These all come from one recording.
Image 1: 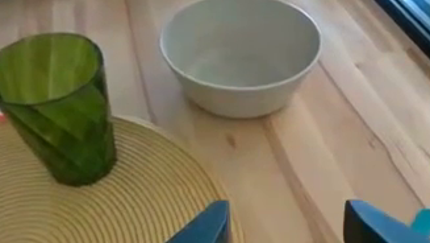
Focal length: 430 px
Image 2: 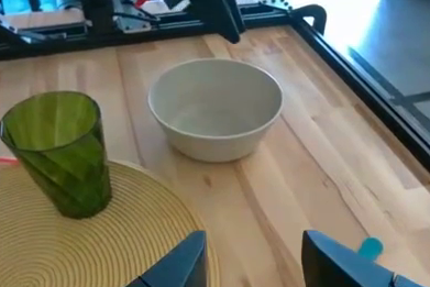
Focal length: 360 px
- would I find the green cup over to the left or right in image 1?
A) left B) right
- A) left
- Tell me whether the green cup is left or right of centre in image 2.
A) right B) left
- B) left
